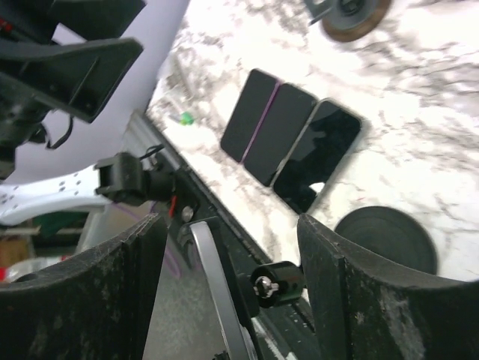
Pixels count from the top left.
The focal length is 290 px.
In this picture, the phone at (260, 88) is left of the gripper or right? Right.
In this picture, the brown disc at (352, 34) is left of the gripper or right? Right.
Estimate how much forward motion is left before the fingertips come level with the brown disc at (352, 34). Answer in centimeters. Roughly 29.7 centimeters.
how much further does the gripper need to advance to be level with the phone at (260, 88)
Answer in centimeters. Roughly 32.9 centimeters.
